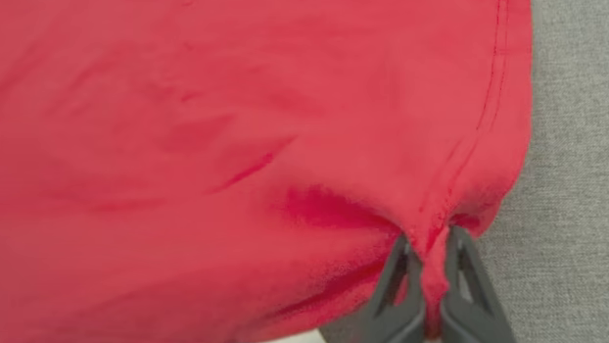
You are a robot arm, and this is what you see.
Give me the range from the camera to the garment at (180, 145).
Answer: 24.2 centimetres
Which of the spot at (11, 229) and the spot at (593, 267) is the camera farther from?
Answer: the spot at (11, 229)
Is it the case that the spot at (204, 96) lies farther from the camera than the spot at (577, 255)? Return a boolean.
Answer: true
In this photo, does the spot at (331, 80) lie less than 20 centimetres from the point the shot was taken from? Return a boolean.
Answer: false
